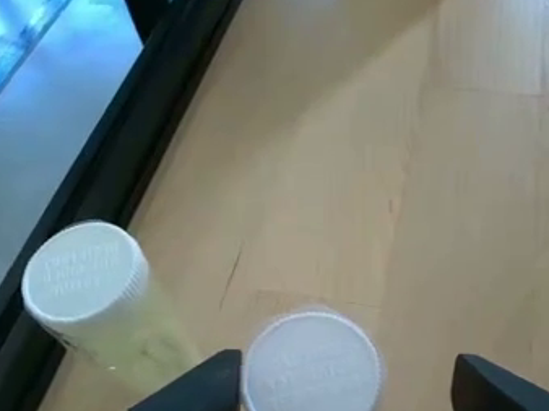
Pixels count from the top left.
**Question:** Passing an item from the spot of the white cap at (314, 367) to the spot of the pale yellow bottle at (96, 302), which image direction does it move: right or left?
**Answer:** Left.

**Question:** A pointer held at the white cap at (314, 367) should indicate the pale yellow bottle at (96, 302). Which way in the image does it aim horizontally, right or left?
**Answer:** Left.

